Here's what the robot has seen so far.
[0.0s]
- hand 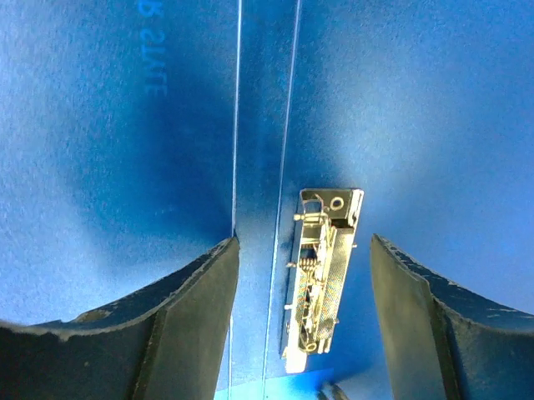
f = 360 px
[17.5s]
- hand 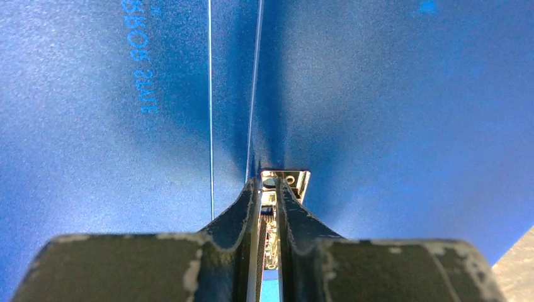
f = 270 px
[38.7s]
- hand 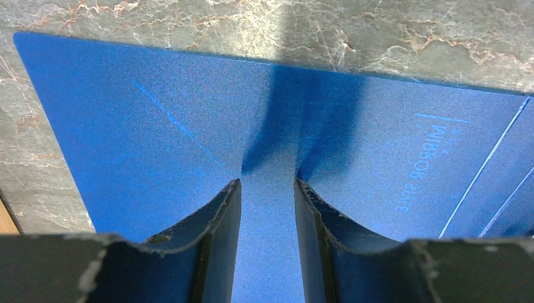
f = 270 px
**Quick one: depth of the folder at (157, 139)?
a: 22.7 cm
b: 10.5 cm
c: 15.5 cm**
c

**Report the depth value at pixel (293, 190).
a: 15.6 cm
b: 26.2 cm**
a

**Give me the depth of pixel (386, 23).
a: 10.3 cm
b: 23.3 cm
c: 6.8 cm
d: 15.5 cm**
a

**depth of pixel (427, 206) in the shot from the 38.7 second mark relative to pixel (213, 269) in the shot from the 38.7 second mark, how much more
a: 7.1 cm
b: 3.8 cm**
a

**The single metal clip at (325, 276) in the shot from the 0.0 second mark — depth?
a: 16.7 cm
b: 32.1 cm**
a

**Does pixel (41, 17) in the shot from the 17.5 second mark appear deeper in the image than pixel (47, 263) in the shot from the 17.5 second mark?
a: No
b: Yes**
b

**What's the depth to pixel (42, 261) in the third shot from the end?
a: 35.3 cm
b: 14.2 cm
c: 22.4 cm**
b

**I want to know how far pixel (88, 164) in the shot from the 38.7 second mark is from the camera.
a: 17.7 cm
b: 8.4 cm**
a

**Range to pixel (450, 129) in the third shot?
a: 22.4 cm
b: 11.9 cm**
b

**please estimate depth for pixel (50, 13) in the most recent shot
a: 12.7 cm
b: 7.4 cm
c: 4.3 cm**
a

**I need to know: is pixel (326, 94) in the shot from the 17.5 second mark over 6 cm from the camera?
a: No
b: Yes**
b

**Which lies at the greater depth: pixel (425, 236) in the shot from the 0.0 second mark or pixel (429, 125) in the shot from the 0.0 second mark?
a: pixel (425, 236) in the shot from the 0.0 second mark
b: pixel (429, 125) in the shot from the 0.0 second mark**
a

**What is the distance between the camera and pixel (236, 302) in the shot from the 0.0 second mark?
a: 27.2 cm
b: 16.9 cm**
b

